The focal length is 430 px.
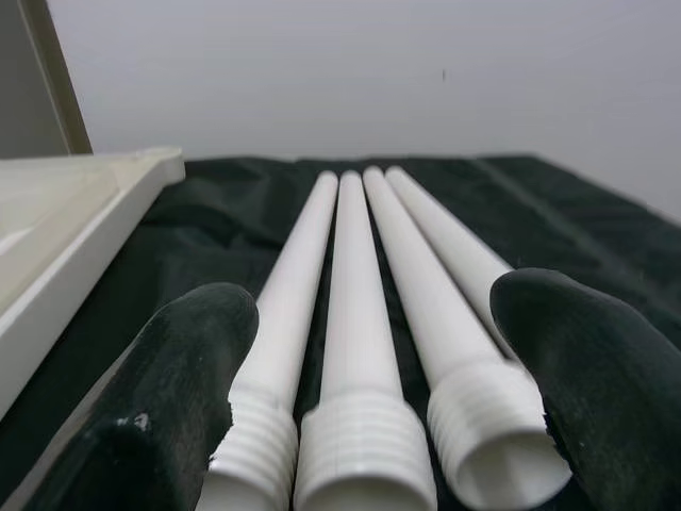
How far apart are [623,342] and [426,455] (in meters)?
0.10

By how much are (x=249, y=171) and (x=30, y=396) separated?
40.7 cm

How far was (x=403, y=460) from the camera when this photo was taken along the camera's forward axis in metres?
0.14

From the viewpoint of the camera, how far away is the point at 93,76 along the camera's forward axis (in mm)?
609

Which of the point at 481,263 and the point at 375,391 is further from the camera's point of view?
the point at 481,263

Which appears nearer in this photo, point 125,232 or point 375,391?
point 375,391

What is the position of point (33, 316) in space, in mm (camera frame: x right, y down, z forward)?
(-176, 39, 247)

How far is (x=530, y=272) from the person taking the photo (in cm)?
9.1

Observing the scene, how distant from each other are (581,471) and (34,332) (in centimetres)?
27.4

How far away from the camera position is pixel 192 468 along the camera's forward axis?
0.07 m

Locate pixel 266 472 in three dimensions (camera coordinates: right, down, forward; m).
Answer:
(-0.024, 0.071, 0.138)

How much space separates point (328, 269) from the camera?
1.050ft

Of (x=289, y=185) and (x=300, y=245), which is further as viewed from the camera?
(x=289, y=185)

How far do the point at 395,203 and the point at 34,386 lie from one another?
297 mm

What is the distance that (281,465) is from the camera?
0.14m

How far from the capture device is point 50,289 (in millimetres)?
268

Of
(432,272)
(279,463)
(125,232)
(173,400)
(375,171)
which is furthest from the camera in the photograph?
(375,171)

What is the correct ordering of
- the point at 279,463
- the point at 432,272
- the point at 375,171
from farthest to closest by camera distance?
the point at 375,171
the point at 432,272
the point at 279,463

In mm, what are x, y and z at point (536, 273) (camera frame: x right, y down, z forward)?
(41, 5, 89)

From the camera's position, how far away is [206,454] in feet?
0.24

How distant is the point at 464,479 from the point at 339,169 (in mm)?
482

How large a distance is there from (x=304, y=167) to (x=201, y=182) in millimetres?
137

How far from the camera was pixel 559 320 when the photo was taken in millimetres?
77
